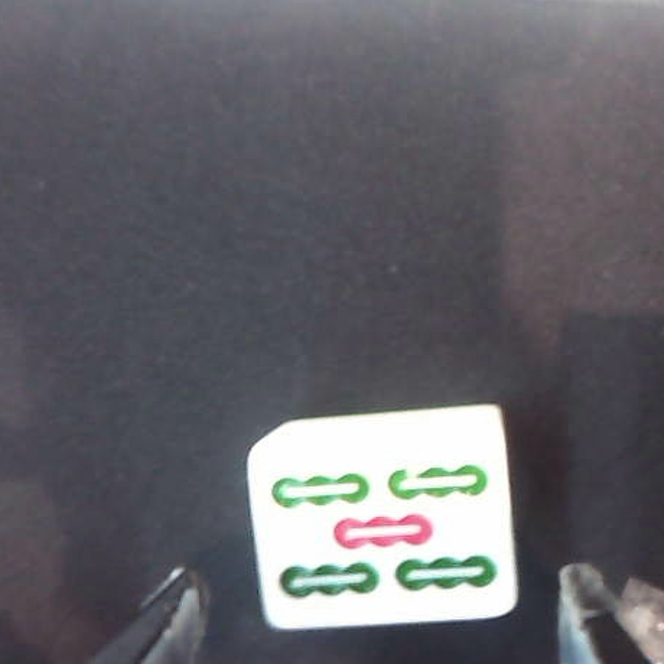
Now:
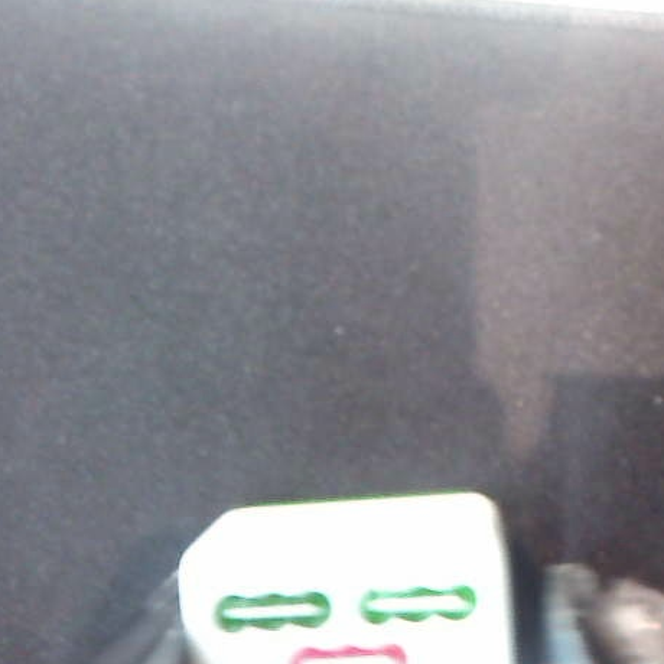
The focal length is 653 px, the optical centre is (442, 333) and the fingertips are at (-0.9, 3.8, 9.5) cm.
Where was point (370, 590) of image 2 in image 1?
[400, 472]
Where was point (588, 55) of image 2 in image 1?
[611, 30]
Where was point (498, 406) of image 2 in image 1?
[528, 334]
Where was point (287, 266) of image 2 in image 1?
[350, 213]
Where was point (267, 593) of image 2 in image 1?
[314, 477]
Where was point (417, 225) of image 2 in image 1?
[461, 178]
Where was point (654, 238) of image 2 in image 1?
out of view
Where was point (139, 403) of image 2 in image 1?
[226, 329]
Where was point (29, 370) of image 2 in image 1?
[136, 300]
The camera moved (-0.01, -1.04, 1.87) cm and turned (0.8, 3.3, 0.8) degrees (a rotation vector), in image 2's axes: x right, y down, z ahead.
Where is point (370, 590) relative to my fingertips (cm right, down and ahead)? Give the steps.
Same point in image 1: (400, 472)
Lens distortion: small
With the camera's turn undone = (400, 472) rotated by (-0.8, -3.3, -0.8) degrees = (364, 483)
Shift in y = 483 - 590 = -107 px
Pixels from centre = 483 - 333 = 150 px
Depth = (focal length * move down - pixels from centre * move ahead) / shift = (653 * (-1.04) - 150 * 1.87) / (-107) = (-679.12 - 280.5) / (-107) = -959.62 / (-107) = 9.0 cm
Right of the camera = (x - centre x) * depth / focal length = (370 - 442) * 9.0 / 653 = -1.0 cm
Down from the camera = (y - centre y) * depth / focal length = (590 - 333) * 9.0 / 653 = 3.5 cm
From the fingertips = (right, down, depth) - fingertips = (-1.0, 3.5, 9.0) - (-0.9, 3.8, 9.5) = (-0.1, -0.3, -0.5) cm
Would the fingertips close on that exact spot? yes
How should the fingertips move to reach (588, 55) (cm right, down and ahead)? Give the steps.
Same point in image 1: (611, 30)
Lens distortion: small
With the camera's turn undone = (611, 30) rotated by (-0.8, -3.3, -0.8) degrees = (566, 43)
Shift in x = 566 - 588 = -22 px
Pixels from centre = 566 - 442 = 124 px
Depth = (focal length * move right - pixels from centre * move ahead) / shift = (653 * (-0.01) - 124 * 1.87) / (-22) = (-6.53 - 231.88) / (-22) = -238.41 / (-22) = 10.8 cm
Right of the camera = (x - centre x) * depth / focal length = (588 - 442) * 10.8 / 653 = 2.4 cm
Down from the camera = (y - centre y) * depth / focal length = (55 - 333) * 10.8 / 653 = -4.6 cm
From the fingertips = (right, down, depth) - fingertips = (2.4, -4.6, 10.8) - (-0.9, 3.8, 9.5) = (3.3, -8.4, 1.3) cm
Would the fingertips close on that exact spot? no
